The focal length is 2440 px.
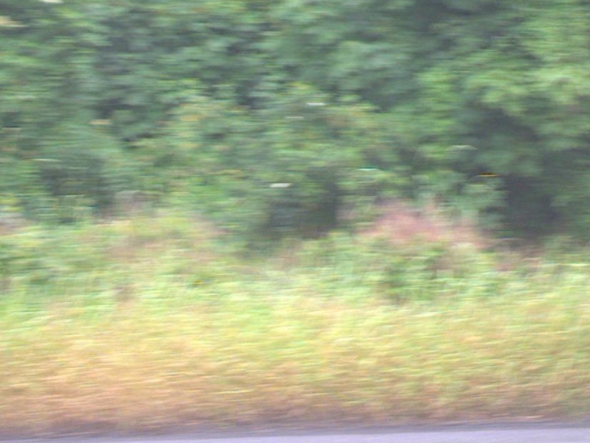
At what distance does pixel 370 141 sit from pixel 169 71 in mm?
3190

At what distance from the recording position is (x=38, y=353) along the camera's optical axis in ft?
42.0

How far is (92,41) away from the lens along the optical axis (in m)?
23.8

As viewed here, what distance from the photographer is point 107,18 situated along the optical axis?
70.2 ft

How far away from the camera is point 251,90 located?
23023mm

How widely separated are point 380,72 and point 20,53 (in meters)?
3.25

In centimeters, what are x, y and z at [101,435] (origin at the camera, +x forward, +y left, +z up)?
(1268, 100, -110)

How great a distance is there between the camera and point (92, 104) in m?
23.7

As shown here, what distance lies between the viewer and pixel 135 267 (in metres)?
14.2

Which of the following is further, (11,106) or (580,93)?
(11,106)

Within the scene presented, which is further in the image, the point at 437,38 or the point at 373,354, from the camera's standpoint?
the point at 437,38

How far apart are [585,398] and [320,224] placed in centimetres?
712

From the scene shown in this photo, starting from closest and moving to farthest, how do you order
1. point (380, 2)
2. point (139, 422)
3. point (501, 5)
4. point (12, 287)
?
point (139, 422) → point (12, 287) → point (501, 5) → point (380, 2)

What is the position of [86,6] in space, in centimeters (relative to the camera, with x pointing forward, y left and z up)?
(2156, 184, 189)

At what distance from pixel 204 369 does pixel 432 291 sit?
1615 millimetres

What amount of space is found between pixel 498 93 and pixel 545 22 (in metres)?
0.69

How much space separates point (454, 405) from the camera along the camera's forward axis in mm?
13259

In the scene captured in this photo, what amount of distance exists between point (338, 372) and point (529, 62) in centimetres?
732

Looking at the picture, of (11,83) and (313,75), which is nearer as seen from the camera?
(11,83)

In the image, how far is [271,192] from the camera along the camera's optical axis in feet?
68.8

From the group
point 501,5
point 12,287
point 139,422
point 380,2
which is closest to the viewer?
point 139,422

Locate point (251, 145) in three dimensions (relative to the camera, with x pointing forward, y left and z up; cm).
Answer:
(2210, 39, 68)

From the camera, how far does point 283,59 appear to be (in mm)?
23135
